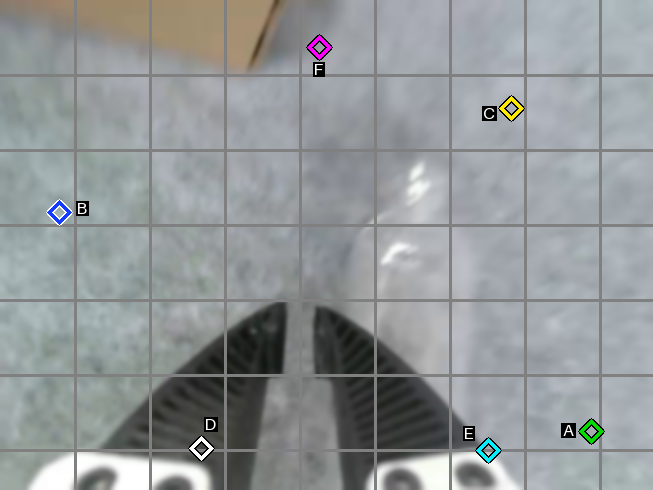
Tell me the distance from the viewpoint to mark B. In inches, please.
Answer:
5
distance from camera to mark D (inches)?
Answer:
3
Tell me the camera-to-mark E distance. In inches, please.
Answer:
7
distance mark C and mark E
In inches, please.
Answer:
6
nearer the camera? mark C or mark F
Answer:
mark F
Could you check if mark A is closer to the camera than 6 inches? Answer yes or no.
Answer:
No
